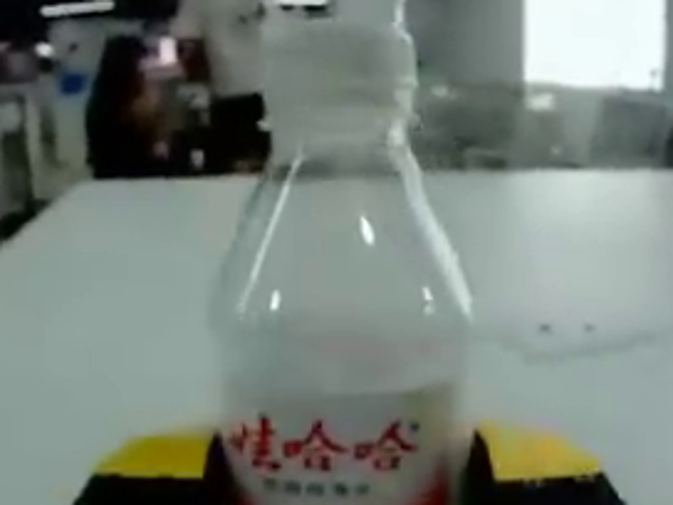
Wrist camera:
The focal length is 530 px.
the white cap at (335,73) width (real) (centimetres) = 1.9
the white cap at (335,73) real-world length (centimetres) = 2.7
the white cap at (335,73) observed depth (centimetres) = 9.0
